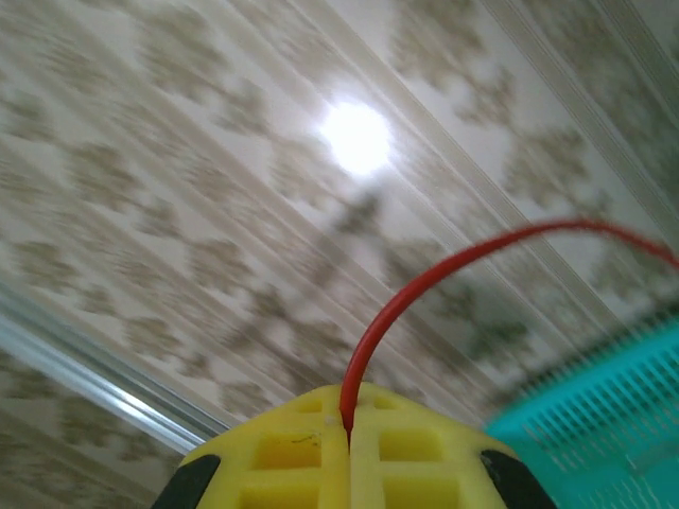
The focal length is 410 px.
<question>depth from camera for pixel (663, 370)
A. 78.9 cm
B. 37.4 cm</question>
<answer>B</answer>
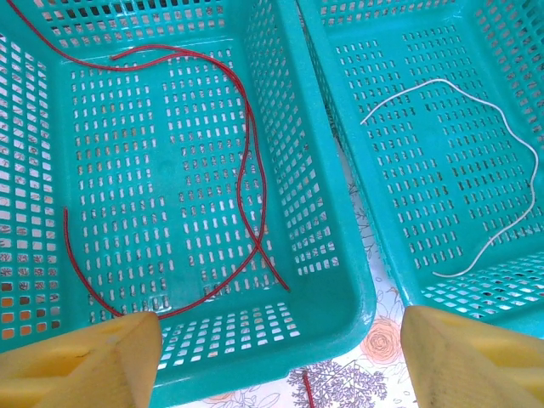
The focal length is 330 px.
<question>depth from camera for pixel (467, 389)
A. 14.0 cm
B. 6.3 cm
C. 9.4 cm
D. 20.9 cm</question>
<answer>B</answer>
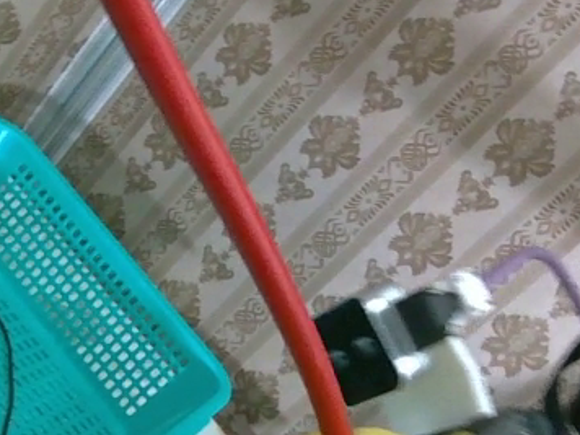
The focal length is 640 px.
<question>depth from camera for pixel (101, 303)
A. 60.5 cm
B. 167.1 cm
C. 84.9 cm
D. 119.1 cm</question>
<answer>A</answer>
